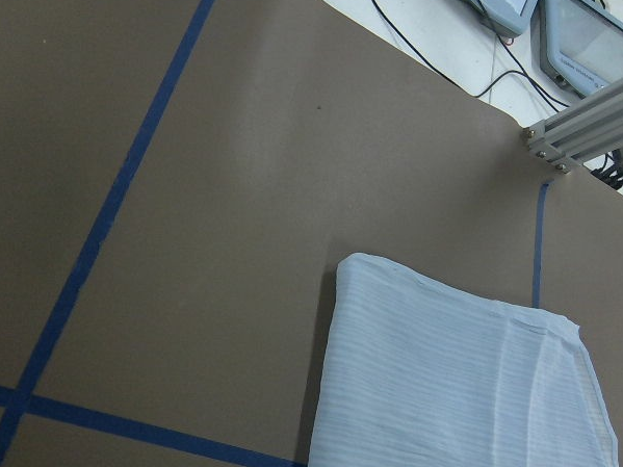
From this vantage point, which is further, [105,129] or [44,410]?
[105,129]

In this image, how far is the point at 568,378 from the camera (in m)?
0.474

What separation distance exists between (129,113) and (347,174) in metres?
0.181

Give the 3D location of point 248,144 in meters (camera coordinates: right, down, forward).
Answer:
(-0.050, -0.071, 0.383)

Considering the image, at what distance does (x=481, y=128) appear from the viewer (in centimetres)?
52.2

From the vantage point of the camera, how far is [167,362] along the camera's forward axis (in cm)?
30.9

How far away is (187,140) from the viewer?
14.15 inches

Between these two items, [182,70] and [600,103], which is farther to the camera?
[600,103]

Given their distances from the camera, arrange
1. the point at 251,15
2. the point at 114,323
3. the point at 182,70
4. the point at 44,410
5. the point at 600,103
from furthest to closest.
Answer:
the point at 600,103 > the point at 251,15 > the point at 182,70 > the point at 114,323 > the point at 44,410

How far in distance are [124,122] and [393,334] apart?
0.260 m

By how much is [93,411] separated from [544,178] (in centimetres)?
50.3

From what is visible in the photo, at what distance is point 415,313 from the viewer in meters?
0.409

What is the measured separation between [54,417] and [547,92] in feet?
2.683

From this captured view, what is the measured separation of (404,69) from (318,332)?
28.7 cm

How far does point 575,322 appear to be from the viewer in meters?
0.505

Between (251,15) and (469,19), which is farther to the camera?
(469,19)

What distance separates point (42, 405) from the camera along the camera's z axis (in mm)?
272

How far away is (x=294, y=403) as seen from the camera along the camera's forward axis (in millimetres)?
341

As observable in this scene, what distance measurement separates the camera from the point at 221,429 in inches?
12.29

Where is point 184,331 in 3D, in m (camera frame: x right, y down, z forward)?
(-0.084, 0.065, 0.319)

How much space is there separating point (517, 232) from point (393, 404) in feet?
0.785

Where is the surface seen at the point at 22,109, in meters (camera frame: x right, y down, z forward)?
(-0.186, -0.080, 0.312)

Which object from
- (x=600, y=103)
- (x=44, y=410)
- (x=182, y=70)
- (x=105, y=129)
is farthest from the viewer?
(x=600, y=103)
